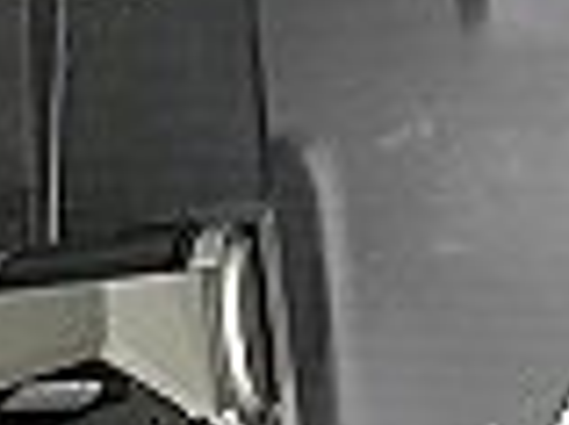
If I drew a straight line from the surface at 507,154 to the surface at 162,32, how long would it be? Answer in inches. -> 10
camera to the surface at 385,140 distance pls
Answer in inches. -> 16
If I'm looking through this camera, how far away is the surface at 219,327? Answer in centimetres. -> 32
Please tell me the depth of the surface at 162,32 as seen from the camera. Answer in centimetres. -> 47
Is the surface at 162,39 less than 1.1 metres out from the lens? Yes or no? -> Yes.
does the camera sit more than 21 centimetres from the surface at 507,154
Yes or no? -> Yes.
